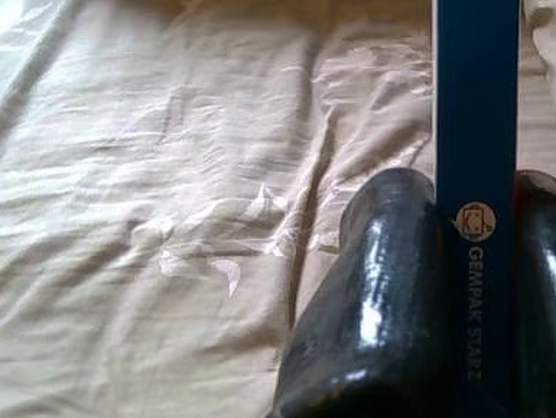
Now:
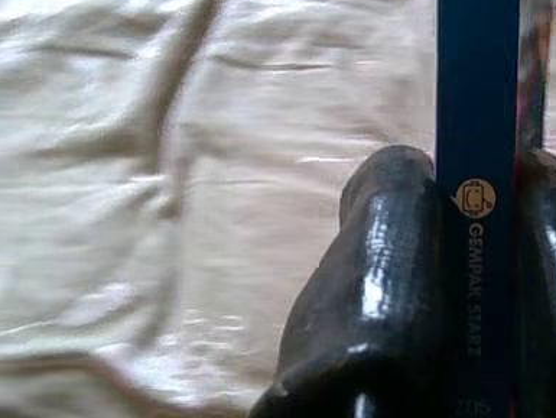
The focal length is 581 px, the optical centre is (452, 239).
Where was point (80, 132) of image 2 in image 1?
[232, 329]
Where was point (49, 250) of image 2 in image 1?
out of view
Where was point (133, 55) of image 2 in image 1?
[260, 252]
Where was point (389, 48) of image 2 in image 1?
hidden
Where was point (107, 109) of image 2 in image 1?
[249, 305]
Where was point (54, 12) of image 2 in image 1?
[192, 217]
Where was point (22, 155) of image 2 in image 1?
[193, 353]
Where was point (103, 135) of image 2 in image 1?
[250, 330]
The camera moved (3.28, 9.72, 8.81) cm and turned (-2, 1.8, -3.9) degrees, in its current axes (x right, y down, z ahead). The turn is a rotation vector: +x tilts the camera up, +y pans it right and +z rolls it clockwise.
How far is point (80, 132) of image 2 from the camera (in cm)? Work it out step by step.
Match in image 1: (232, 329)
Lens distortion: small
With the camera's turn undone = (232, 329) rotated by (2, -1.8, 3.9) degrees = (207, 293)
Parallax in y = 293 − 132 = 161 px
Pixels from centre = 293 − 239 = 54 px
Depth = (focal length × move down − pixels from centre × move ahead) / parallax = (581 × 9.72 − 54 × 8.81) / 161 = (5647.32 − 475.74) / 161 = 5171.58 / 161 = 32.1 cm
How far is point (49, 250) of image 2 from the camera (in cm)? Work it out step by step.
Match in image 1: out of view, so can't triangulate
Depth by eye ≈ 27.8 cm
